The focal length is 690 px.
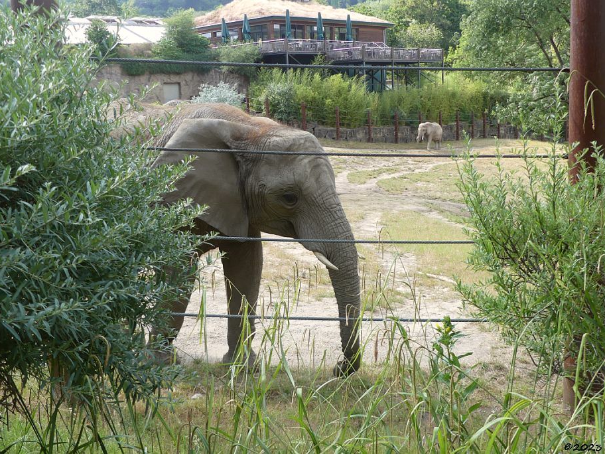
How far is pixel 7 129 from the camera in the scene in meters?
1.62

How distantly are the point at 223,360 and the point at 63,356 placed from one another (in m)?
3.45

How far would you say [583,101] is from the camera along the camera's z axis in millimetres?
2804

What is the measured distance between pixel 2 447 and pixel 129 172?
125 cm

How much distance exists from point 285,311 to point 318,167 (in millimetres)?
2447

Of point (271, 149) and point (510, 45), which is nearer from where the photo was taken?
point (271, 149)

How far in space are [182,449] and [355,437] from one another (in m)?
1.04

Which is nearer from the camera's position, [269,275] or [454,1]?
[269,275]

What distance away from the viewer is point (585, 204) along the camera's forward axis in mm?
2135

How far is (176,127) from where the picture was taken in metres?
5.08

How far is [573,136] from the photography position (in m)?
2.80

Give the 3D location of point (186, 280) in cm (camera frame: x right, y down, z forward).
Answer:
(-38, 18, 225)

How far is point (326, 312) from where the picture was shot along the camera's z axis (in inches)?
281

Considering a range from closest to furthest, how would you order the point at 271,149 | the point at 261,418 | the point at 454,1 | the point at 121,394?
the point at 261,418 → the point at 121,394 → the point at 271,149 → the point at 454,1

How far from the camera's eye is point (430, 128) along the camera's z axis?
2638 cm

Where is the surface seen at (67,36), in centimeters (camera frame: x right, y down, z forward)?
(-76, -62, 222)

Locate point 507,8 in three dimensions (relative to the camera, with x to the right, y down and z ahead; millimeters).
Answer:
(6458, -6898, 21644)

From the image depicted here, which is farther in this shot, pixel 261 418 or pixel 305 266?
pixel 305 266

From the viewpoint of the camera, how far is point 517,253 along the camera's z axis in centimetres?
224

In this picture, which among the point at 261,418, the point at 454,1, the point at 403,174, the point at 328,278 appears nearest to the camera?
the point at 261,418

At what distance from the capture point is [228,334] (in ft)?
17.4

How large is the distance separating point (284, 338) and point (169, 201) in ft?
6.89

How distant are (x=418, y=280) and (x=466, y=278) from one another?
80 cm
